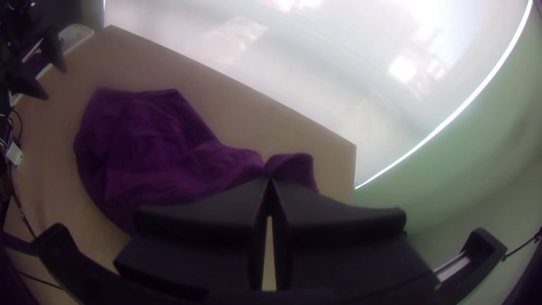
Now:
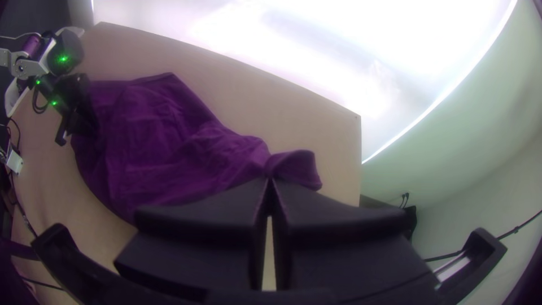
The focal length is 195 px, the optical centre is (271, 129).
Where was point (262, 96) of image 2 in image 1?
[262, 121]
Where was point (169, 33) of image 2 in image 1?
[176, 46]
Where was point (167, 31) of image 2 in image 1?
[175, 44]
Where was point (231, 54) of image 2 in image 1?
[235, 74]
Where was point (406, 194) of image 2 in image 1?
hidden
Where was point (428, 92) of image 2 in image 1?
[425, 123]
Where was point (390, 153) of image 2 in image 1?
[384, 180]
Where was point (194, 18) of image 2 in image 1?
[202, 35]
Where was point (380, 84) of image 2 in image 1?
[377, 114]
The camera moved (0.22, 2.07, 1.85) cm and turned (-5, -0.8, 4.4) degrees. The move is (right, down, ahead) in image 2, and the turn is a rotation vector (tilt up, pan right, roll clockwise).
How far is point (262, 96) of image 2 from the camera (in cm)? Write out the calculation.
In image 1: (262, 121)
Lens distortion: small
Without the rotation = (262, 121) rotated by (5, 0.8, -4.4) degrees = (263, 104)
Shift in y = 104 - 96 = 8 px, too small to triangulate
Depth ≈ 52.1 cm
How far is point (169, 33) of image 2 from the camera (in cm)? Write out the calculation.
In image 1: (176, 46)
Lens distortion: too large to triangulate
Depth ≈ 68.8 cm
